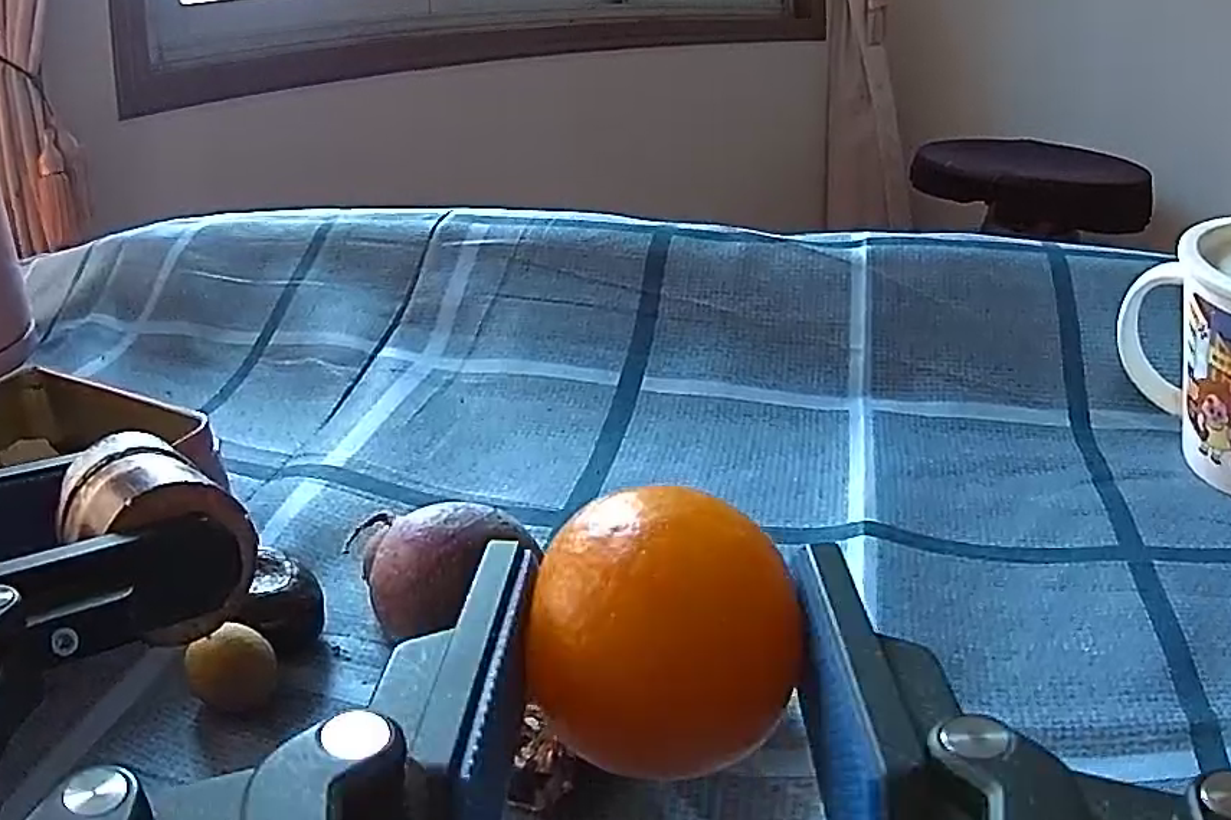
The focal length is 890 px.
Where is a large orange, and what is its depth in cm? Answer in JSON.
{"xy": [661, 643], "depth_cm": 9.6}
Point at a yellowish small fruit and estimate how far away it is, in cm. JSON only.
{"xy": [232, 665], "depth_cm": 21.1}
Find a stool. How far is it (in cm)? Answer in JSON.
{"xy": [1031, 183], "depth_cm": 184.2}
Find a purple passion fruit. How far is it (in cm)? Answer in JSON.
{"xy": [445, 564], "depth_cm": 22.2}
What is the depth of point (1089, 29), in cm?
211.0
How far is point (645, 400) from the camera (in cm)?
39.5
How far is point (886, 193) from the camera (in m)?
2.409
